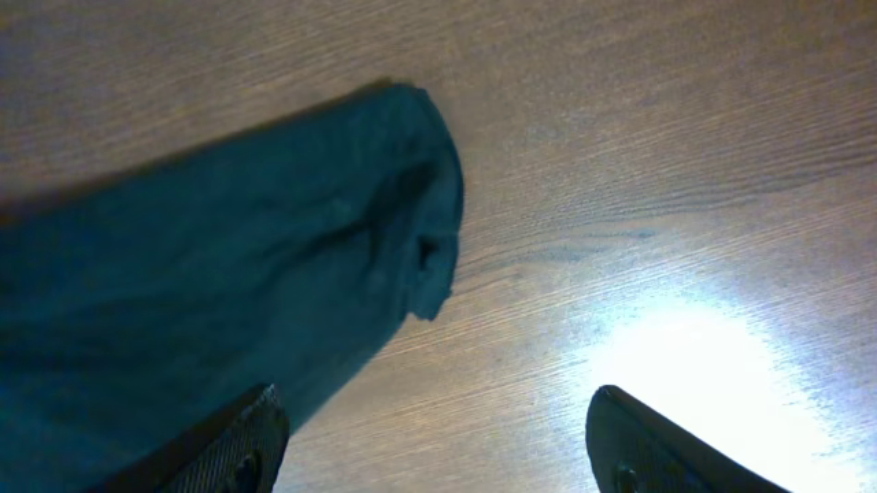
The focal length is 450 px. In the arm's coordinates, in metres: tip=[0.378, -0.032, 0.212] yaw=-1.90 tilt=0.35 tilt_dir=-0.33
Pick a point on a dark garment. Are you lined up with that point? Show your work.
Dark garment: at (233, 274)
Where the gripper would land: (435, 270)
Error right in the picture ~ -0.142 m
Error up in the picture ~ -0.004 m
Picture right, in the arm's axes = (cos(yaw), sin(yaw)) = (cos(-1.90), sin(-1.90)) = (-0.323, -0.946)
Picture up, in the arm's axes = (-sin(yaw), cos(yaw)) = (0.946, -0.323)
Move = error right * picture right + error up * picture up = -0.142 * (-0.323, -0.946) + (-0.004) * (0.946, -0.323) = (0.042, 0.136) m
Target = tip + move = (0.378, -0.032) + (0.042, 0.136) = (0.420, 0.104) m
Distance to move = sqrt(0.042**2 + 0.136**2) = 0.142 m
Lined up (within 0.02 m)? 0.142 >= 0.02, so no
